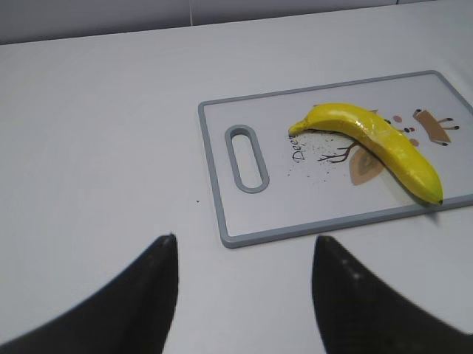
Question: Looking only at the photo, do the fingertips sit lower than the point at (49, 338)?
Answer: no

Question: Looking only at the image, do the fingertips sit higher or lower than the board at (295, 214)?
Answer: lower

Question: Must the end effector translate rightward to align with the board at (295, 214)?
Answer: yes

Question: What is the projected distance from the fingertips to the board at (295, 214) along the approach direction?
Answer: 24.7 centimeters

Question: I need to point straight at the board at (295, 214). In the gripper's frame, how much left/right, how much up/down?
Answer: right by 5.8 centimeters, then down by 11.2 centimeters

